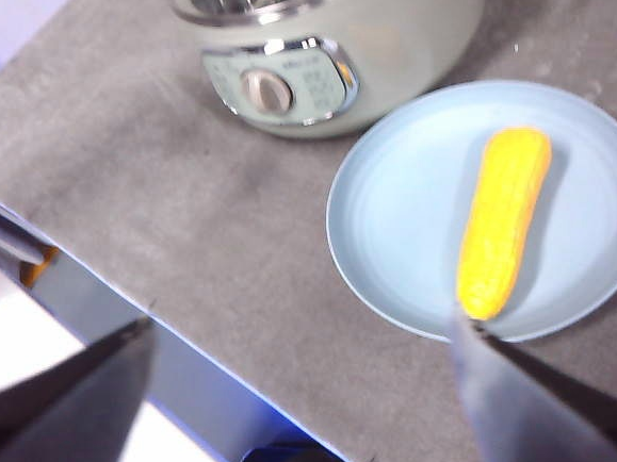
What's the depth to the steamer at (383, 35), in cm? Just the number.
32.6
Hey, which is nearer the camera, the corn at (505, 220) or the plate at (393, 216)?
corn
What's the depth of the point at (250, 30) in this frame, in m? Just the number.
0.319
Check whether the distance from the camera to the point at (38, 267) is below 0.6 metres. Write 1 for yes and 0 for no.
0
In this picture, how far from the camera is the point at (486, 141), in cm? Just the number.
36.0
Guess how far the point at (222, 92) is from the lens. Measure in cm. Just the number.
38.3
